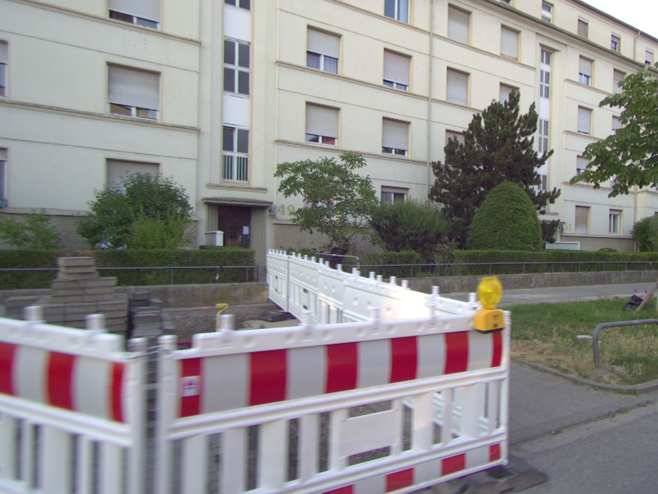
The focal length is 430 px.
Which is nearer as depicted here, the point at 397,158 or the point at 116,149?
the point at 116,149

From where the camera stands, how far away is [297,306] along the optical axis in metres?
7.01

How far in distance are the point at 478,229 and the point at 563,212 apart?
12804 millimetres

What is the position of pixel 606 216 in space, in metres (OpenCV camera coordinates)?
(18.69, -2.00, 27.38)

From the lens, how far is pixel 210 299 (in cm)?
906

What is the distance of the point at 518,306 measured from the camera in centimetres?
889

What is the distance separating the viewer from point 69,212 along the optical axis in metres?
14.0

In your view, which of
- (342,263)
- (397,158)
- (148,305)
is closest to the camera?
(148,305)

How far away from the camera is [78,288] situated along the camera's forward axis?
502cm

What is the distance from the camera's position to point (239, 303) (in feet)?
30.6

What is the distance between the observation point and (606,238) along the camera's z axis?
89.8 feet

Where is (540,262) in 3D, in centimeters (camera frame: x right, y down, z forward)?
(732, 53, 1423)

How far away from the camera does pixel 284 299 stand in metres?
7.82

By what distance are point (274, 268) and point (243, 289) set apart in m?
0.93

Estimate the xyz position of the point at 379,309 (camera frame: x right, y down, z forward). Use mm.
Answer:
(484, 565, 3985)

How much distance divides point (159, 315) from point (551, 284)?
1321 centimetres

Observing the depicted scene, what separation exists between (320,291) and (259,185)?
11943 mm

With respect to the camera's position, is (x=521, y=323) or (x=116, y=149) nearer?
(x=521, y=323)

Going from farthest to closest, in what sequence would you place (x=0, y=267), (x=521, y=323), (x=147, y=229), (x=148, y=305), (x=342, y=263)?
(x=342, y=263)
(x=147, y=229)
(x=0, y=267)
(x=521, y=323)
(x=148, y=305)

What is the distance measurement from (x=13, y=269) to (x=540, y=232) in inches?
685

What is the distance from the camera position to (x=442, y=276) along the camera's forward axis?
39.2 feet

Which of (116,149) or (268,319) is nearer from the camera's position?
(268,319)

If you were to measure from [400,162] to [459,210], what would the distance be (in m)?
3.54
